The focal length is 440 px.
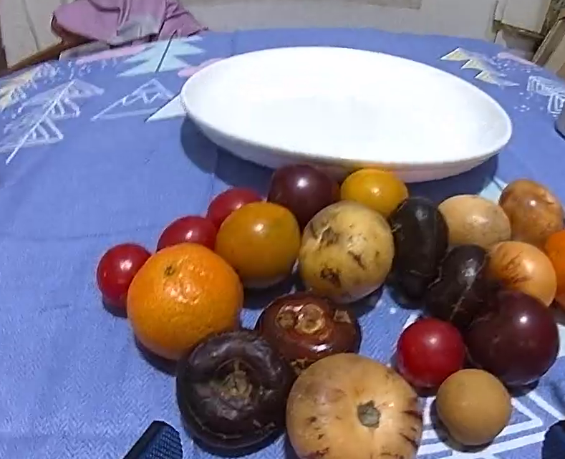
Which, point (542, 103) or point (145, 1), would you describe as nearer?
point (542, 103)

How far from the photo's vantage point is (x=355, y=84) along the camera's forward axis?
416 millimetres

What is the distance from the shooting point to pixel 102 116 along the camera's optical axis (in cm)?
38.6

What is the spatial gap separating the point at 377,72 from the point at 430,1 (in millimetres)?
1180

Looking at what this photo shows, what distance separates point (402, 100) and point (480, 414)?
0.325m

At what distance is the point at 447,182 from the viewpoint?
0.947ft

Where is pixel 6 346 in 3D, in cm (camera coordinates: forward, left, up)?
(17.9, 13.7, -4.8)

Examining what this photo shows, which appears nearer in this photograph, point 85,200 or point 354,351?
point 354,351

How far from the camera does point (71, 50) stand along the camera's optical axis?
1.013 meters

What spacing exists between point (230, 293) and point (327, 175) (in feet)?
0.297

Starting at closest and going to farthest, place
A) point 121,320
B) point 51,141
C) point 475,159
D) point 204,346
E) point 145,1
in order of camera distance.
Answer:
point 204,346, point 121,320, point 475,159, point 51,141, point 145,1

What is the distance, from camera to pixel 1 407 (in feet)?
0.502

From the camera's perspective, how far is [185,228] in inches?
7.91

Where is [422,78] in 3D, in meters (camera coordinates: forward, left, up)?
(0.401, -0.130, 0.153)

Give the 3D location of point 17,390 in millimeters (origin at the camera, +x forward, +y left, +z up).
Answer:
(160, 121, -63)

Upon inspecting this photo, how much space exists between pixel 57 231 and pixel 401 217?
19.9 cm

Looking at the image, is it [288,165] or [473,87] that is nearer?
[288,165]

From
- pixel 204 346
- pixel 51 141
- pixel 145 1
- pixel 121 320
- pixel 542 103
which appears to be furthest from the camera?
pixel 145 1

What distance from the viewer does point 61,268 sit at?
221mm

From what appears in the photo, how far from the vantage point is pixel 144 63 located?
1.647ft

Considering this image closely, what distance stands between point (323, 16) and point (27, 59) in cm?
90.7

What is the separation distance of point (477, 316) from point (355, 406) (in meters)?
0.071

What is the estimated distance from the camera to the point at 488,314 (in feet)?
0.519
